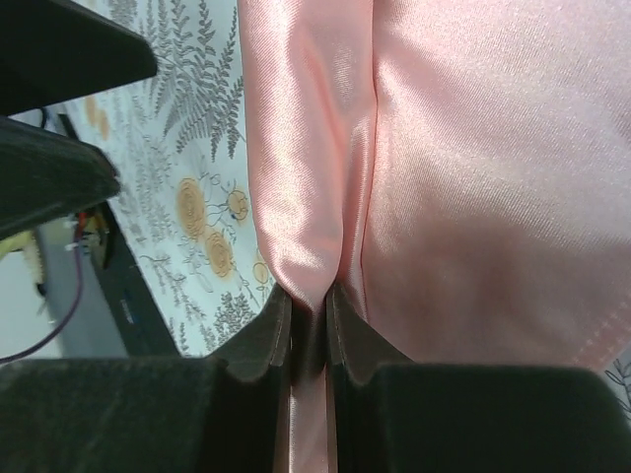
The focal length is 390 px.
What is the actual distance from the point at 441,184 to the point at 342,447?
0.083 meters

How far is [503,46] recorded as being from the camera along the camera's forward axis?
10.3 centimetres

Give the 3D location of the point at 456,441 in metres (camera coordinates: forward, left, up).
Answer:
(0.030, -0.011, -0.016)

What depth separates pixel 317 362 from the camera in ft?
0.418

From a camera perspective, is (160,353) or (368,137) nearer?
(368,137)

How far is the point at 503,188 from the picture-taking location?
10.8 cm

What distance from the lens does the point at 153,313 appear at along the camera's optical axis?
33.2cm

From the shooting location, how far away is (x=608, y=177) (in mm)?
91

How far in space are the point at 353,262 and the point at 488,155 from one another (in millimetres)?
57

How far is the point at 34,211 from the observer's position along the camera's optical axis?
8.8 cm

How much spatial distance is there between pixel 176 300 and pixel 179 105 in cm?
13.9

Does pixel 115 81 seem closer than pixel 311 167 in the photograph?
No

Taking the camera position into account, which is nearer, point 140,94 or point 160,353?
point 140,94

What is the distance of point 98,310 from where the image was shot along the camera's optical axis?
1.555ft

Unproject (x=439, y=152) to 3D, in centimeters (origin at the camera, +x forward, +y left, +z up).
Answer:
(11.8, -3.8, 2.7)

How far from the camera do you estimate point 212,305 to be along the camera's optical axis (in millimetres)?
248

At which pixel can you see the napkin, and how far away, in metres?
(474, 178), 0.112 metres

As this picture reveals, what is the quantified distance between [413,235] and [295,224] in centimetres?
3.9
